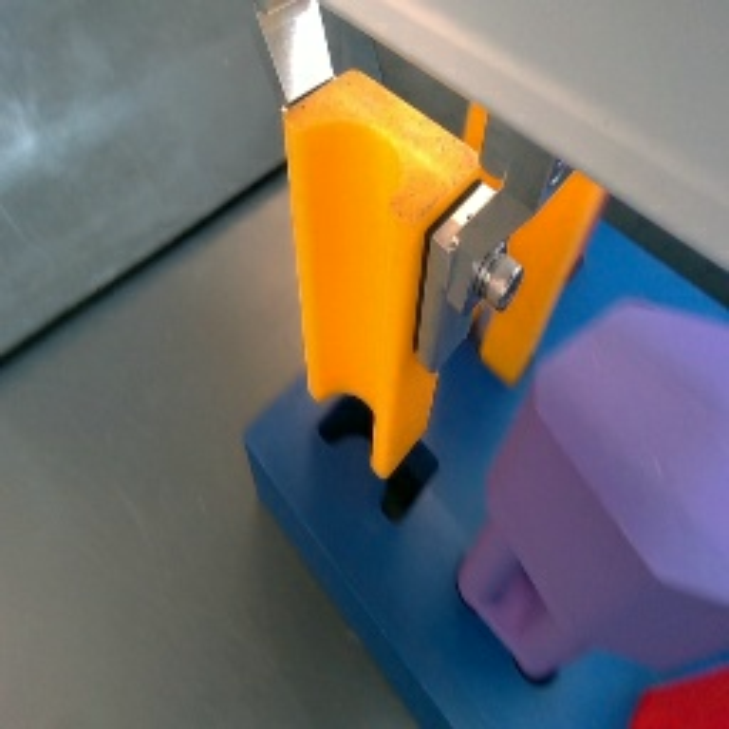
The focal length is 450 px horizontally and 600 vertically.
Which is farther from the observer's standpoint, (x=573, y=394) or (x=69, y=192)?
(x=69, y=192)

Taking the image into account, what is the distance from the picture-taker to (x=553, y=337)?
23.5 cm

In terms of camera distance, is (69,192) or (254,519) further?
(69,192)

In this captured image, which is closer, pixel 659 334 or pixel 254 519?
pixel 659 334

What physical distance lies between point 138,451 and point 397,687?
0.555 feet

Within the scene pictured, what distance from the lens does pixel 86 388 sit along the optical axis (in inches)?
10.61

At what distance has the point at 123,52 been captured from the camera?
30.3 centimetres

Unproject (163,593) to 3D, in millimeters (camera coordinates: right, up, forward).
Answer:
(-96, -86, 219)

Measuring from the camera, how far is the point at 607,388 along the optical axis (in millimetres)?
98

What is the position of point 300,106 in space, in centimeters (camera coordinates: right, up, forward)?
(-1.6, 5.6, 12.8)

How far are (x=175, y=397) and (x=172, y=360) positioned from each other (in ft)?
0.071

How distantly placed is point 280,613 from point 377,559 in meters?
0.067

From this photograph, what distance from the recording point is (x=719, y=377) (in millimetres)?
100

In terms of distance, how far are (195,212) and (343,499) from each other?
0.709ft

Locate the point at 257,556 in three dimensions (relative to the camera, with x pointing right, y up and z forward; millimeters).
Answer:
(-51, -74, 229)

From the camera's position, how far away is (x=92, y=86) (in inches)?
11.55

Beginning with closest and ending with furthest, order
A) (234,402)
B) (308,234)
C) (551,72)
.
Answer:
(551,72)
(308,234)
(234,402)

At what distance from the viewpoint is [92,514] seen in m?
0.236

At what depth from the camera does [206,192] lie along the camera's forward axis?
1.078ft

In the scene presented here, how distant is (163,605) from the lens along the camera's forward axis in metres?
0.217

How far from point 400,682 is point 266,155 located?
0.295 m

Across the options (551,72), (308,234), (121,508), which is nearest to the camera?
(551,72)

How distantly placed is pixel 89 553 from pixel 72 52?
0.240m
